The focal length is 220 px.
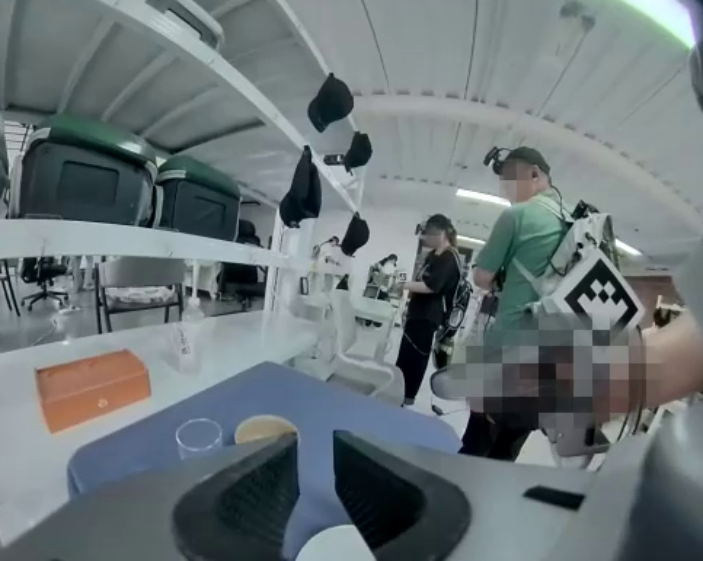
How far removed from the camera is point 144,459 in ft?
0.596

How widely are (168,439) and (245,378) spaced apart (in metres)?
0.294

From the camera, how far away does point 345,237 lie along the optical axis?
4.840 ft

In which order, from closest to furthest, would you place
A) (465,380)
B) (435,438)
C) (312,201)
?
(465,380) < (435,438) < (312,201)

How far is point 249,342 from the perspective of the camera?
866 millimetres

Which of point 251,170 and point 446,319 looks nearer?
point 251,170

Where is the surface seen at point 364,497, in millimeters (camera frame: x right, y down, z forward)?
(10, 91, 66)

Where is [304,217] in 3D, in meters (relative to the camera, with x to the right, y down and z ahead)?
(-0.155, -0.222, 0.746)

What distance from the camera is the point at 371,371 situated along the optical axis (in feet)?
3.575

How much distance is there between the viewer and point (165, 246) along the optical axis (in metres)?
0.323

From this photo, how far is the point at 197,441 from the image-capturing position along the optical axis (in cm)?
19.3

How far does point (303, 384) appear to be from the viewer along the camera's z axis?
0.590 m

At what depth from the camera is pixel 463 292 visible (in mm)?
1552

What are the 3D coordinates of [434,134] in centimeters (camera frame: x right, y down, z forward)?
(104.2, -179.2, 249.7)

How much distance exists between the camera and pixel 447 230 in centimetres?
163.8

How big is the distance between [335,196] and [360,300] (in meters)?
0.864

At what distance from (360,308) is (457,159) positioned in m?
2.679

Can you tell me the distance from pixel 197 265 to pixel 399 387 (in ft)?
10.575

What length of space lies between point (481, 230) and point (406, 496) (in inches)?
226.23

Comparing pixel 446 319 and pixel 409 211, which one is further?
pixel 409 211

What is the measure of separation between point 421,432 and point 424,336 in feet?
3.609

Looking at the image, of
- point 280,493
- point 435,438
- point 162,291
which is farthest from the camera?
point 162,291

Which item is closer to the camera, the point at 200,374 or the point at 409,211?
the point at 200,374
